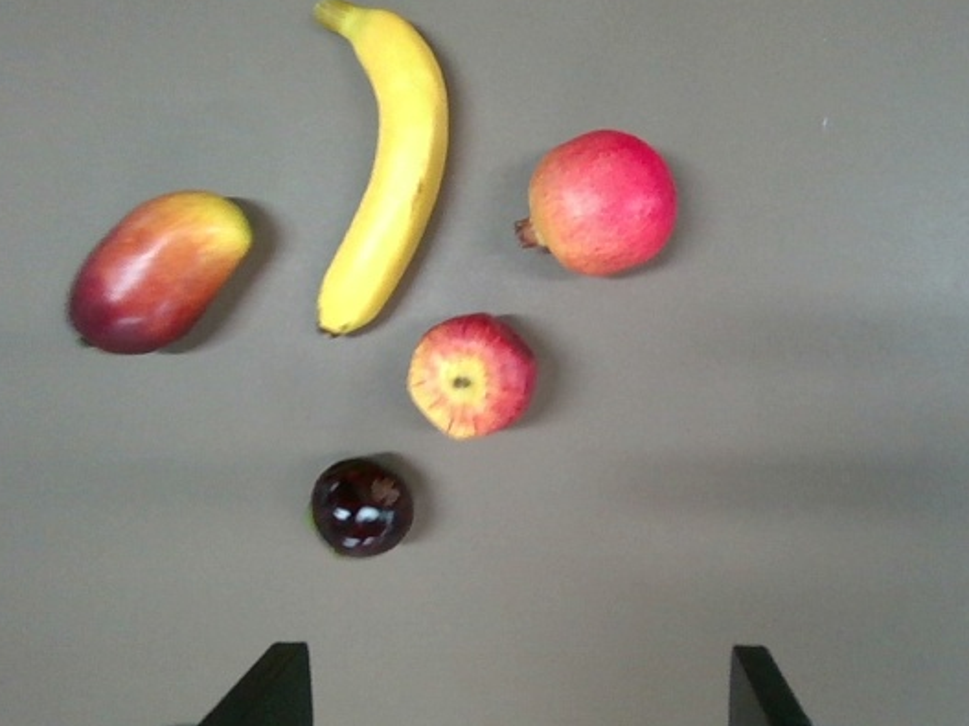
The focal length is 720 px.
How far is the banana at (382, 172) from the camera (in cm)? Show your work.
Real span ≈ 16.3 cm
Endpoints: (380, 9), (384, 305)
Apparent span = √((384 − 380)² + (305 − 9)²) = 296 px
Distance = focal length × real span ÷ apparent span = 720 × 16.3 ÷ 296 = 39.6 cm
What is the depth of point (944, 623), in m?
0.45
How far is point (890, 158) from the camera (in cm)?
40.4
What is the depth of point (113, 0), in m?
0.42
